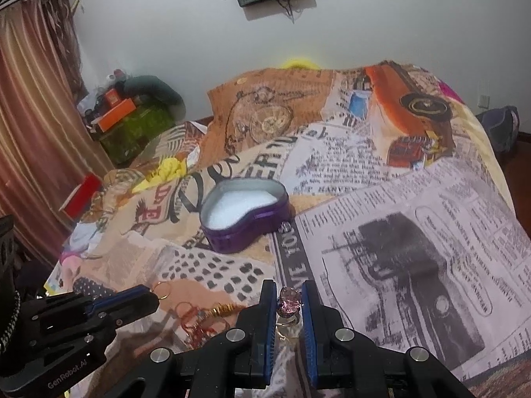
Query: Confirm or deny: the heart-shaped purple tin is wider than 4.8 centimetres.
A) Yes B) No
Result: A)
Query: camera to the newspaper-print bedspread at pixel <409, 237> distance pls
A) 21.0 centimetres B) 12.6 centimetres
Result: A)
